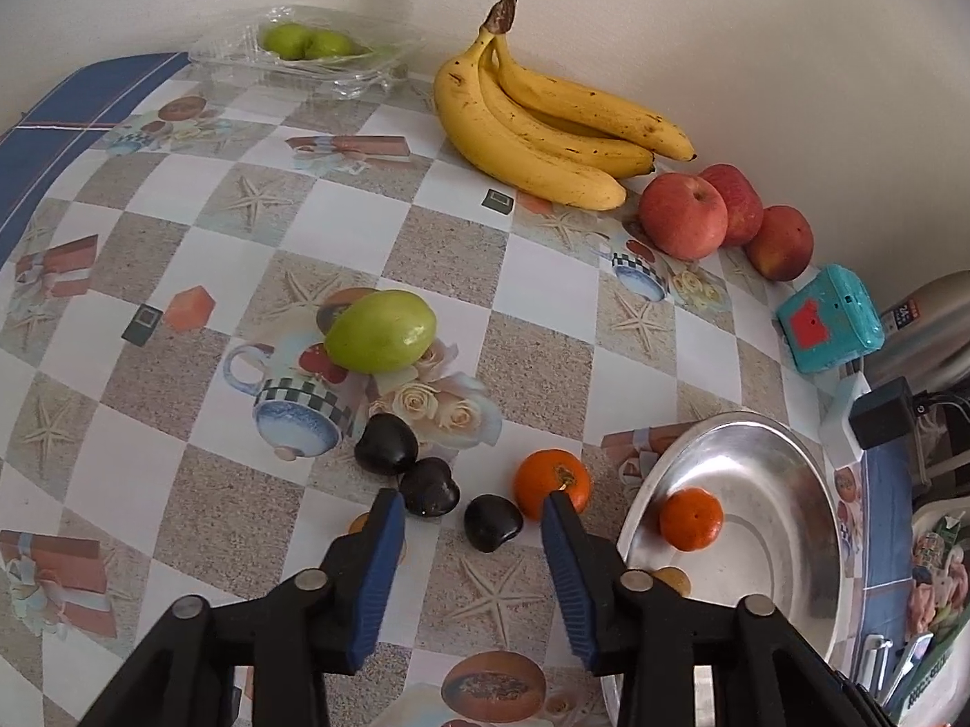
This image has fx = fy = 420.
[request] If a vertical crop line were drawn between the orange at pixel <693, 511> and the green mango at pixel <386, 330>, which side, right or left, should you keep to retain the orange at pixel <693, 511>? Return JSON.
[reply] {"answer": "right"}
[request] If the orange at pixel <693, 511> were spun around to face directly toward the green mango at pixel <386, 330>, which side of the picture would it be facing, right or left? Return JSON.
[reply] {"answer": "left"}
[request] If someone looks at this photo as it is, which side, left or right, should they search for the steel basin at pixel <777, 545>? Return JSON.
[reply] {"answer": "right"}
[request] Of the left or right border of the picture, which does the steel basin at pixel <777, 545> sit nearer to? Return JSON.
[reply] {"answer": "right"}
